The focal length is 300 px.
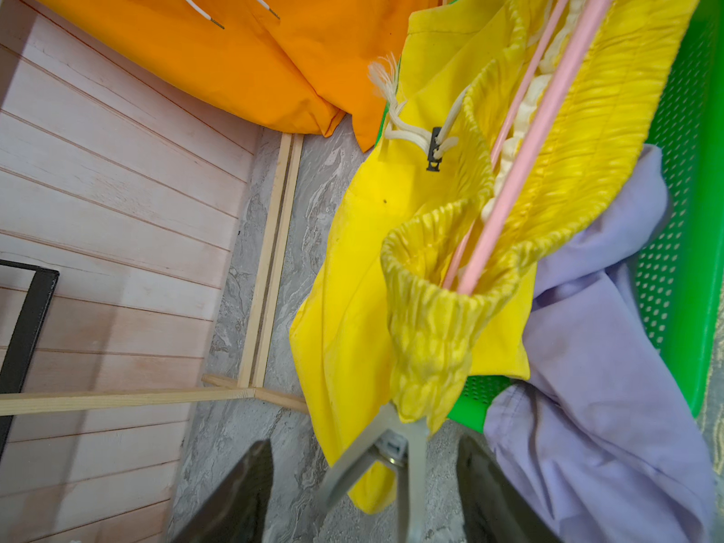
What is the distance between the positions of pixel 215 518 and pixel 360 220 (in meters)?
0.216

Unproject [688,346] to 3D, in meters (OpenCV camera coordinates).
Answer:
(0.188, 0.041, 0.173)

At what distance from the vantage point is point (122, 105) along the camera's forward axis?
482 millimetres

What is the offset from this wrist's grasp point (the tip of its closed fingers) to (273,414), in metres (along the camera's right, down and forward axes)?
(-0.131, 0.147, 0.354)

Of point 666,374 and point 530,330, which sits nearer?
point 666,374

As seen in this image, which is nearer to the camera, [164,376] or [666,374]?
[666,374]

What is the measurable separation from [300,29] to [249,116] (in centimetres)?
13.8

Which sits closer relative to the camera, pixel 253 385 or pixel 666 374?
pixel 666 374

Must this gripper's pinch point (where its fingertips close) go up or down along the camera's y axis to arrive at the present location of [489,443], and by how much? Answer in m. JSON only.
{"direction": "down", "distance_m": 0.060}

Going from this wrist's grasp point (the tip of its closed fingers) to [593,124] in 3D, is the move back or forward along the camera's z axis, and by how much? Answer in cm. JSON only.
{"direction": "forward", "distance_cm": 3.1}

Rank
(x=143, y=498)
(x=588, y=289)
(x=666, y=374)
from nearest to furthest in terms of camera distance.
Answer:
(x=666, y=374) < (x=588, y=289) < (x=143, y=498)

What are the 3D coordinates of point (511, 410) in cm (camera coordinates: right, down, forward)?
(10.5, 9.2, 21.2)

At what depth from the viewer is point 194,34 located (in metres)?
0.433

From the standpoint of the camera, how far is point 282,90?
0.477 meters

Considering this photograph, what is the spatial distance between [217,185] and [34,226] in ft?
0.891

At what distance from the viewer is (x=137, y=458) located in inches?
19.51

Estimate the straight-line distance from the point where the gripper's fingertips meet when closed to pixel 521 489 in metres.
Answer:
0.174

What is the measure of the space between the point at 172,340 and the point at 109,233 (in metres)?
0.191

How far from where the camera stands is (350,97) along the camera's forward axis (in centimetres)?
45.7

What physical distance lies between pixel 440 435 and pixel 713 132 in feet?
0.994

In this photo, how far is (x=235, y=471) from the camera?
0.078 meters

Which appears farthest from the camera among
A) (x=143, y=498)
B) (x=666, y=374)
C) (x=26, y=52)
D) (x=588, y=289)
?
(x=143, y=498)

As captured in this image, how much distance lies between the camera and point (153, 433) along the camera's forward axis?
514mm

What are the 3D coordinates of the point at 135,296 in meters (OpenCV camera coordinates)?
(-0.366, 0.038, 0.493)

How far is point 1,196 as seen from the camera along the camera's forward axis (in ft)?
1.244

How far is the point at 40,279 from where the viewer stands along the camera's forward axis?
1.069ft

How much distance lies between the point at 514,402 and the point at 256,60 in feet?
1.743
